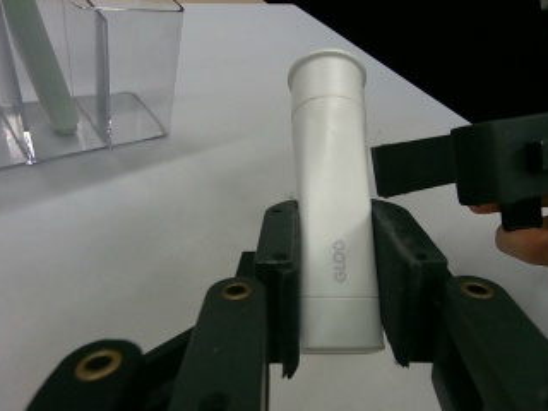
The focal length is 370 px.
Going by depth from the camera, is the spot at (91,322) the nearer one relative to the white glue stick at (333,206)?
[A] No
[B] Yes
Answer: A
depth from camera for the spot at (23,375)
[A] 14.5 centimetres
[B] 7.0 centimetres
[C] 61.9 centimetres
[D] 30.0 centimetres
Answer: A
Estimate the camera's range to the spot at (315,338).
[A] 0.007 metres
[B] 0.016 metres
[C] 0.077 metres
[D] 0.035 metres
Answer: C
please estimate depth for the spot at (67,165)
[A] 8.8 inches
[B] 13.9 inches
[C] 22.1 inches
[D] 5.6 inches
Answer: A
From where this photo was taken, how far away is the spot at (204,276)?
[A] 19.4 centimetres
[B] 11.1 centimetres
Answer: A
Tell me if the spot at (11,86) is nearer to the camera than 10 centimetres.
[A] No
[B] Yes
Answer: A
